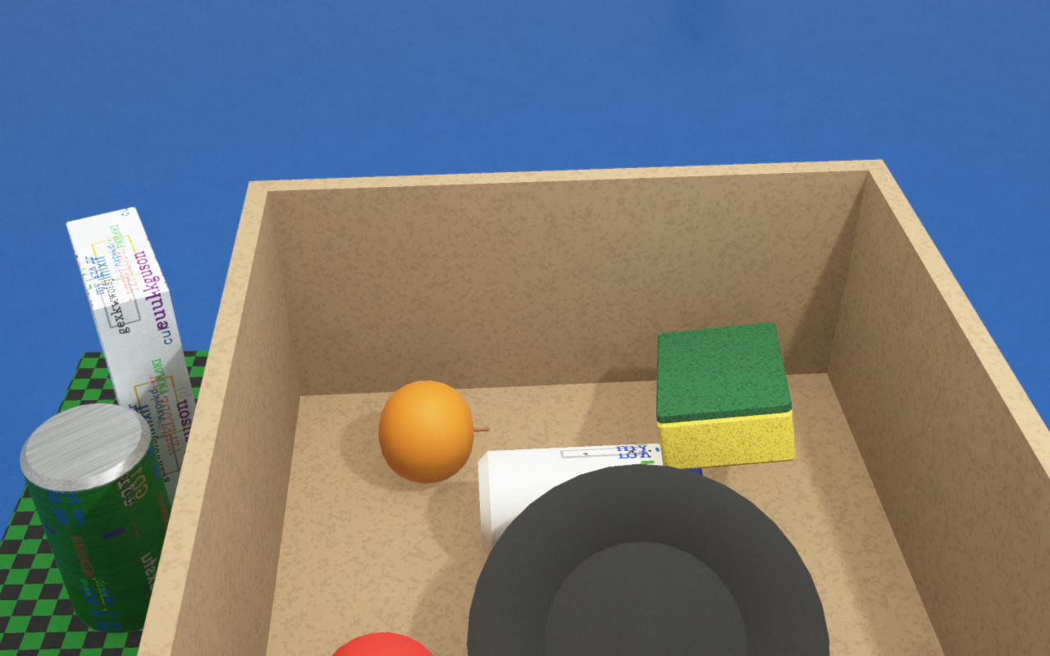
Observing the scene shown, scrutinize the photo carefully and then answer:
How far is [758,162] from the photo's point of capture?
2.312 meters

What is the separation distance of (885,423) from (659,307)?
166 mm

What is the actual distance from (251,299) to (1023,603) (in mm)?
424

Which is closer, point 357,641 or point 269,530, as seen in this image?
point 357,641

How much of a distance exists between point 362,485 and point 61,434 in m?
0.199

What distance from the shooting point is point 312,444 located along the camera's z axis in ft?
2.548

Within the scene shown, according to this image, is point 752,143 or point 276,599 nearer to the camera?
point 276,599

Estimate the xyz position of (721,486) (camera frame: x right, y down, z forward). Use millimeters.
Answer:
(106, 86, 628)

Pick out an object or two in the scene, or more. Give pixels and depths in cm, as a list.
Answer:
- can (100, 509): 59.6 cm

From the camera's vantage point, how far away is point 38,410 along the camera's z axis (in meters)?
1.736

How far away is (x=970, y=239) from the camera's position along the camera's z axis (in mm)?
2096

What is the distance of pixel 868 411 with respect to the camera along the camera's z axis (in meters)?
0.751

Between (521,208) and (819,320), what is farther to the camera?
(819,320)

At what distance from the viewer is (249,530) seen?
2.009 ft

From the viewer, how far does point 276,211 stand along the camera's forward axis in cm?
72.2

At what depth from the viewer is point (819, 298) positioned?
79.2 centimetres

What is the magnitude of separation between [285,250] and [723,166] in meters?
0.283

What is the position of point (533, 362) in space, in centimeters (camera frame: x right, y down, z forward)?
(0.6, 2.4, 81.0)
